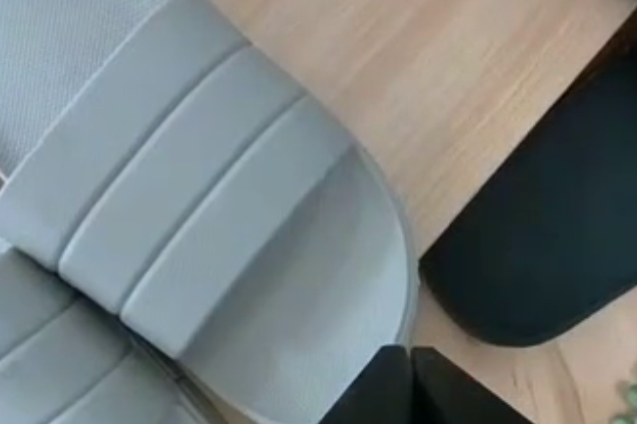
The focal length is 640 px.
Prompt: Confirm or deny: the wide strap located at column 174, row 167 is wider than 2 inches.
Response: yes

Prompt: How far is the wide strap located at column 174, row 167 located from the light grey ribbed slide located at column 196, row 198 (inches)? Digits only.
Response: 0.4

